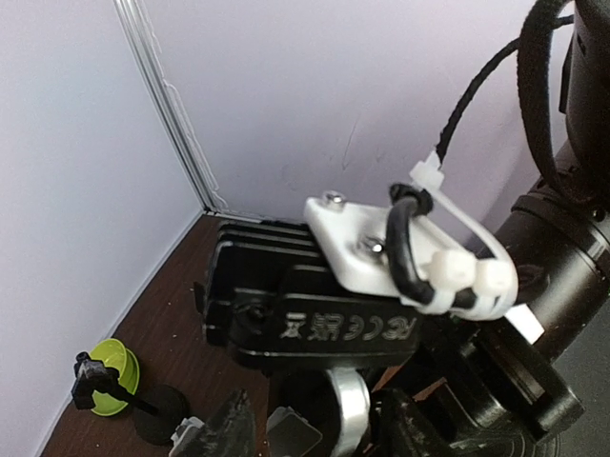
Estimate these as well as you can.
1. How much distance separates the camera from the surface at x=266, y=169? I need it in millimetres.
About 723 mm.
2. How far from the surface at x=297, y=112 is the surface at x=281, y=53? I need it in millimetres.
Estimated: 121 mm.
3. The surface at x=286, y=39 from the surface at x=457, y=65, distance? I need it in millimetres.
Just about 285 mm.
4. Estimate the distance that separates the surface at x=255, y=415 and the surface at x=266, y=169. I need it in millimetres.
About 517 mm apart.
5. distance from camera to the surface at x=297, y=112? I need it in millimetres.
Roughly 582 mm from the viewpoint.
6. Which sits further from the lens, the surface at x=457, y=65 or the surface at x=286, y=39?
The more distant is the surface at x=286, y=39.
7. please estimate depth for the surface at x=281, y=53
I need it in millimetres.
The depth is 502 mm.
8. Depth of the surface at x=255, y=415 from the viewer? I need it in millimetres.
I'd estimate 447 mm.
